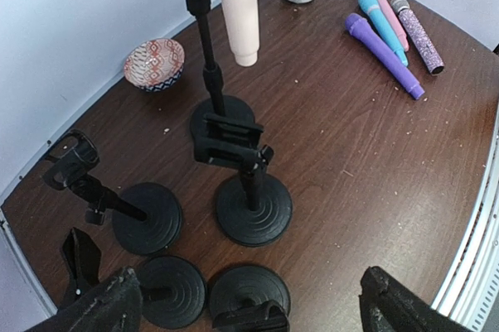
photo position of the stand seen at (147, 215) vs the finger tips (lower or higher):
higher
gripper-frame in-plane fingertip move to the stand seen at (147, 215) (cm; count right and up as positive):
[-15.2, -17.0]
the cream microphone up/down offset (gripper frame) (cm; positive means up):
+10.7
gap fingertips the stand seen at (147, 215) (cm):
33.1
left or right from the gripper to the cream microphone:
left
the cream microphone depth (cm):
21.9
